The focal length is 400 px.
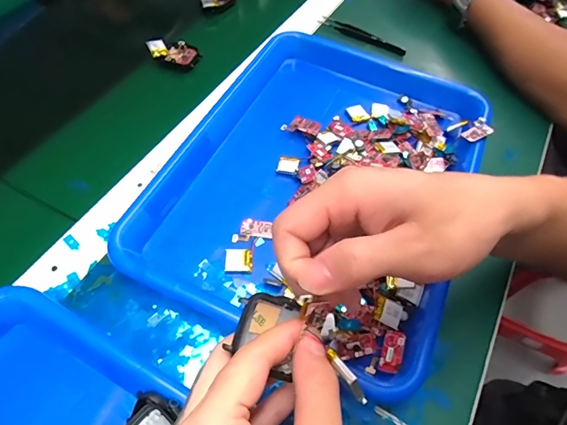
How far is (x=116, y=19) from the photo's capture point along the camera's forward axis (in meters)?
1.142

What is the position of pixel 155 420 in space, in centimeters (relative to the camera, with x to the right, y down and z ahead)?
(-7.8, 12.7, 24.5)

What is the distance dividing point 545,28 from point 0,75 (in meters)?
0.774

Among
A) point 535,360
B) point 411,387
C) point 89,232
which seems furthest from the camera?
point 535,360

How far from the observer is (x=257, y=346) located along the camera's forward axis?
7.13 inches

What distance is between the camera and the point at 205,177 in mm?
374

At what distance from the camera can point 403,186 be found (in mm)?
187

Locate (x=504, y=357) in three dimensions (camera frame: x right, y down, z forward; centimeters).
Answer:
(56.7, 37.2, 102.5)

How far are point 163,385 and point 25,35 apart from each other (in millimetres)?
682

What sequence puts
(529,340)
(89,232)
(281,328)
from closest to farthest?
(281,328), (89,232), (529,340)

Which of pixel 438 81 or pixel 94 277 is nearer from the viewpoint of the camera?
pixel 94 277

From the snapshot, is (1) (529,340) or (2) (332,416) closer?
(2) (332,416)

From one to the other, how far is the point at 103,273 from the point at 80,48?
0.626 meters

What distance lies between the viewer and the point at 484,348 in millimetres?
305

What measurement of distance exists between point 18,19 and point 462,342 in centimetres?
78.6

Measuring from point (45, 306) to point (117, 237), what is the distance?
0.215 feet

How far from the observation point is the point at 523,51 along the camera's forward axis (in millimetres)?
449

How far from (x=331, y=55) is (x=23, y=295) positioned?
1.238 ft

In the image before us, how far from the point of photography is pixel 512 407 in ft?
1.473

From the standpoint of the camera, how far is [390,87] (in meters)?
0.444

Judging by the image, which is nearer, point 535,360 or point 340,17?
point 340,17

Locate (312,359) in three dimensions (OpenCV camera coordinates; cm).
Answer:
(1.4, 6.9, 18.7)

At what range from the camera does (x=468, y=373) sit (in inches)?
11.60
